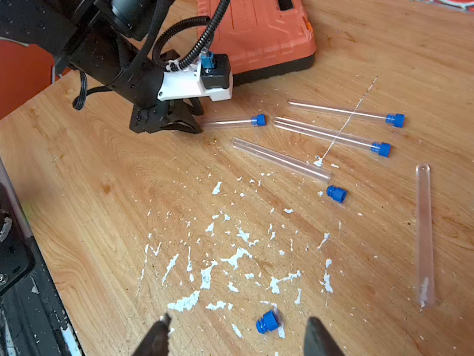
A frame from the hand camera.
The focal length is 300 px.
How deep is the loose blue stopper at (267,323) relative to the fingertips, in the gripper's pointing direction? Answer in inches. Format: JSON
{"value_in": 5.3}
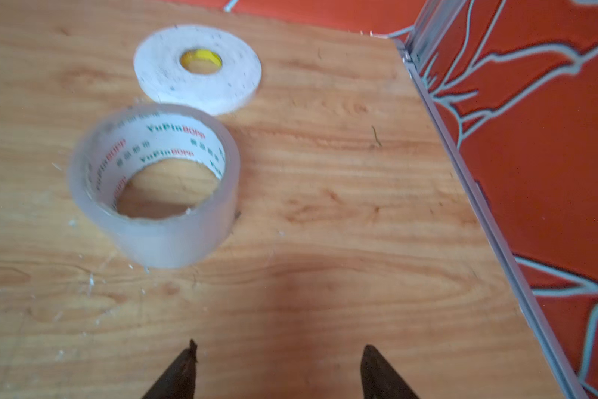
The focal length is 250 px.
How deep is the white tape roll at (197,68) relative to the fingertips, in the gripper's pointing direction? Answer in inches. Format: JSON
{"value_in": 9.3}
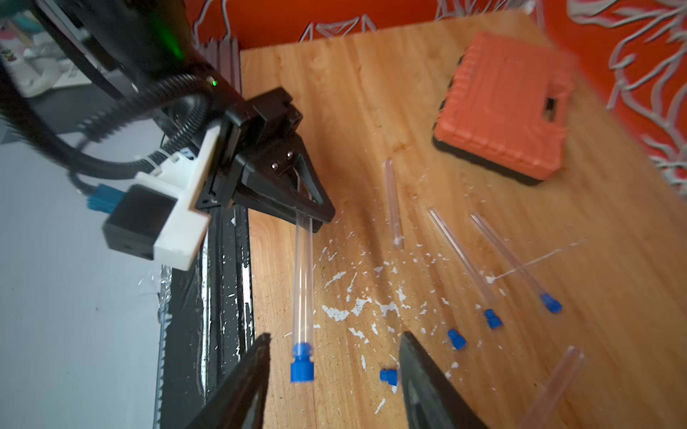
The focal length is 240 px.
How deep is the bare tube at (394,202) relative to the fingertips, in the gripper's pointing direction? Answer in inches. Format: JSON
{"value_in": 11.9}
